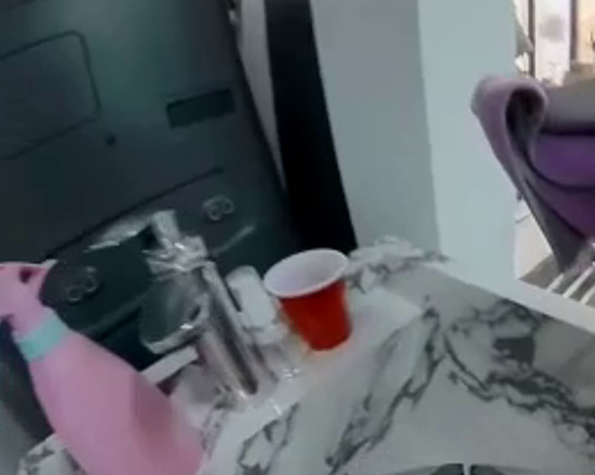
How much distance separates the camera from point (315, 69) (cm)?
I'd estimate 76.5 cm.
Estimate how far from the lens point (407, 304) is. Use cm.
Its depth is about 35.2 cm.
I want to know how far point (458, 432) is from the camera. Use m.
Roughly 0.313 m from the viewpoint.
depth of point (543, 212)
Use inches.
Depth: 5.9 in.
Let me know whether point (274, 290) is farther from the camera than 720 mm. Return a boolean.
false
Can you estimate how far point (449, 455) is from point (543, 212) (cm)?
They're about 28.3 cm apart.
